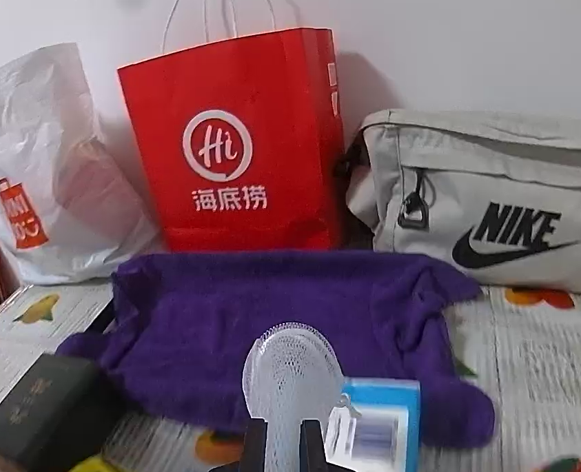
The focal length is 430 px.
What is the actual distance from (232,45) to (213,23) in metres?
0.15

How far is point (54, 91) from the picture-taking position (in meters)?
0.44

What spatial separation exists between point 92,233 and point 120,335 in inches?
6.49

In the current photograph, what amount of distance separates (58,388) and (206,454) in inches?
5.02

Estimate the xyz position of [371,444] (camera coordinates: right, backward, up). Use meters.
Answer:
(0.046, -0.211, -0.113)

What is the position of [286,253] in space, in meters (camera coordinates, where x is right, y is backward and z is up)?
(-0.005, -0.474, -0.019)

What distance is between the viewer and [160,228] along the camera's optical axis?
57.9cm

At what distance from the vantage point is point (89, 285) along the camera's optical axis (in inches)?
21.56

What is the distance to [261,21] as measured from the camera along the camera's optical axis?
1.689ft

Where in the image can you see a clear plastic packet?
(289,379)

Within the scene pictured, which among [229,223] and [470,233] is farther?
[229,223]

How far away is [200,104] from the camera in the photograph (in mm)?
454

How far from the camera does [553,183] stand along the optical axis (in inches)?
14.88

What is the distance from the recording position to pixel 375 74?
515 millimetres

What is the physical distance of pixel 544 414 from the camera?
269mm

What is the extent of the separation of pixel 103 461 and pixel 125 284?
0.814 ft

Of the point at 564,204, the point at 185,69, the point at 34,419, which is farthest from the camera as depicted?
the point at 185,69

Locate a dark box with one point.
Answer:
[40, 413]

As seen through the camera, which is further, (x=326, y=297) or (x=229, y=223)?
(x=229, y=223)
